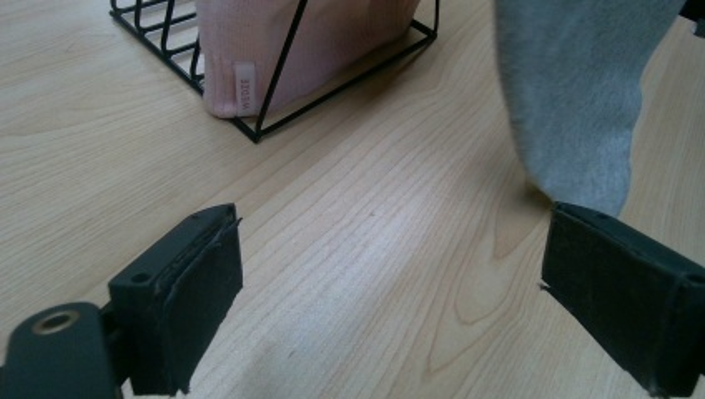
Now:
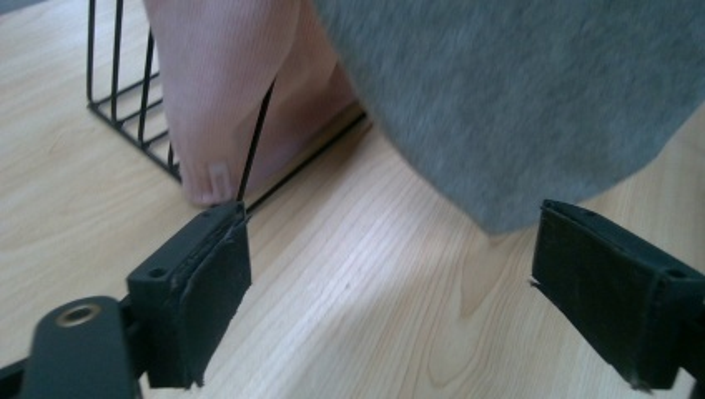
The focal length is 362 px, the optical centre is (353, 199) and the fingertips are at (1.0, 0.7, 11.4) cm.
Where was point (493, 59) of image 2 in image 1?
out of view
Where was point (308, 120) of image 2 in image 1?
[352, 42]
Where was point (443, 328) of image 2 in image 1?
[473, 267]
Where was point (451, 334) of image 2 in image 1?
[482, 274]
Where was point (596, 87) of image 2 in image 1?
out of view
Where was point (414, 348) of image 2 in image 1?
[441, 283]
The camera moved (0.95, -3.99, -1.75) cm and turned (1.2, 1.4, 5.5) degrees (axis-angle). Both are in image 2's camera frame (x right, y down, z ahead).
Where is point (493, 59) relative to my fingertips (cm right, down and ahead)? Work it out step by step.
Same point in image 1: out of view, so can't triangulate
Depth by eye ~ 14.4 cm
Right of the camera = (x - centre x) * depth / focal length = (493 - 353) * 14.4 / 362 = 5.6 cm
Down from the camera = (y - centre y) * depth / focal length = (59 - 199) * 14.4 / 362 = -5.6 cm
From the fingertips = (right, down, depth) - fingertips = (5.6, -5.6, 14.4) - (1.0, 0.7, 11.4) = (4.6, -6.3, 3.0) cm
Between the fingers? no
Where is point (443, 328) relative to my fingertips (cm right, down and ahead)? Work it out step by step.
Same point in image 1: (473, 267)
Lens distortion: small
Corrected for the turn = (473, 267) rotated by (-1.2, -1.4, -5.5) degrees = (470, 263)
Shift in y = 263 - 328 = -65 px
Pixels from centre = 263 - 199 = 64 px
Depth = (focal length * move down - pixels from centre * move ahead) / shift = (362 * (-3.99) - 64 * (-1.75)) / (-65) = (-1444.38 - (-112)) / (-65) = -1332.38 / (-65) = 20.5 cm
Right of the camera = (x - centre x) * depth / focal length = (443 - 353) * 20.5 / 362 = 5.1 cm
Down from the camera = (y - centre y) * depth / focal length = (328 - 199) * 20.5 / 362 = 7.3 cm
From the fingertips = (right, down, depth) - fingertips = (5.1, 7.3, 20.5) - (1.0, 0.7, 11.4) = (4.1, 6.6, 9.1) cm
Between the fingers? no
